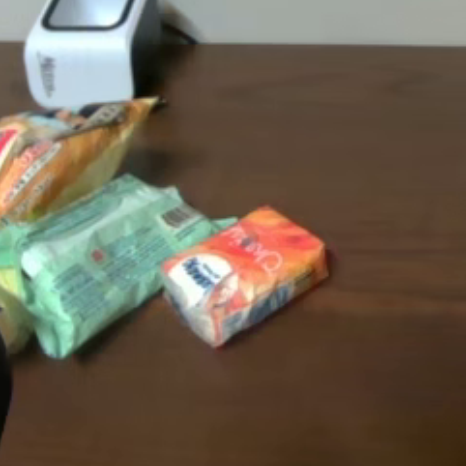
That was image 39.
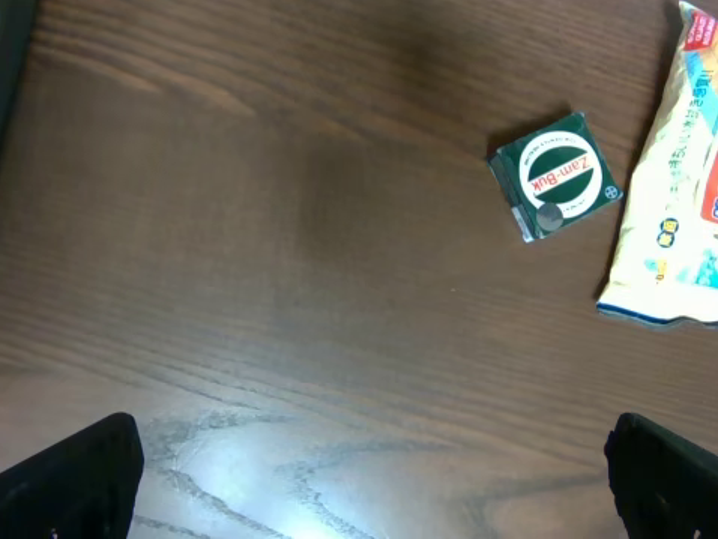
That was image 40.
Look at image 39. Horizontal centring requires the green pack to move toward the right.
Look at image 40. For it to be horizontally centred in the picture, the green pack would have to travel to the left.
